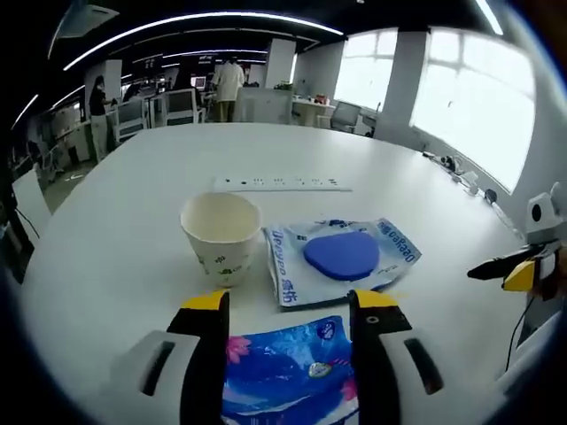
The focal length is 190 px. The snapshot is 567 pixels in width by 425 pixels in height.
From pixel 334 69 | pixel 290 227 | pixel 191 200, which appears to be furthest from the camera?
pixel 334 69

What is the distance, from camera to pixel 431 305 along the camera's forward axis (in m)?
0.181

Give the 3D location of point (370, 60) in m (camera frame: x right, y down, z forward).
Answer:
(1.507, -2.798, 2.396)

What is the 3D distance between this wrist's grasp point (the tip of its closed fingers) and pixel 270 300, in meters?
0.072

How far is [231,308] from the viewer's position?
163 millimetres

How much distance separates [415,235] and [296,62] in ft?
23.758

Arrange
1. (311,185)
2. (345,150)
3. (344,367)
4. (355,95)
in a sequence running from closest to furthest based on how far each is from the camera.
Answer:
(344,367) → (311,185) → (345,150) → (355,95)

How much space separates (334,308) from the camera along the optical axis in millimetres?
179

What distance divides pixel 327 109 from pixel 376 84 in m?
1.066

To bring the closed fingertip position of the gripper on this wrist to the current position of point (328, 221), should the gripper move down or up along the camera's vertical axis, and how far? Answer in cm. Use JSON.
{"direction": "up", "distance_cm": 3.4}

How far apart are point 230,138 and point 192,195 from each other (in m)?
0.352

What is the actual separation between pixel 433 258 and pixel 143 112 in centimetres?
311.5

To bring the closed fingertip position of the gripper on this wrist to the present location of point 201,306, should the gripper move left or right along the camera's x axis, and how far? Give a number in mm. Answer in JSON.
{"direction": "left", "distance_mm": 46}

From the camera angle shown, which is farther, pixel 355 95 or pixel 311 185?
pixel 355 95

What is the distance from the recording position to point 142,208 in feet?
0.813

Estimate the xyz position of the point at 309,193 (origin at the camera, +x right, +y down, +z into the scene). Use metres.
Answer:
(0.038, -0.033, 0.358)

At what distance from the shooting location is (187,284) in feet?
0.564

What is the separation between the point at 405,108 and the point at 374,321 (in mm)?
2965

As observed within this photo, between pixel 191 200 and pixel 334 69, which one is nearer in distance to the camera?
pixel 191 200

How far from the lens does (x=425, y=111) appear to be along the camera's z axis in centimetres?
175.8

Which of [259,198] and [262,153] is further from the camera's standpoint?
[262,153]

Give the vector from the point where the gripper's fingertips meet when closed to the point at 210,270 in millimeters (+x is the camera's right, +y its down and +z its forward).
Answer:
(-73, 6, 36)

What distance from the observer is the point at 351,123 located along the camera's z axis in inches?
99.04

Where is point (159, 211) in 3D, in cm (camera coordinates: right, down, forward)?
(-21.2, 0.1, 25.2)

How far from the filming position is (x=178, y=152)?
44.2cm

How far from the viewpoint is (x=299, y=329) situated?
14.2 cm

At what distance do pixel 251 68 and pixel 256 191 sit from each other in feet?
20.232
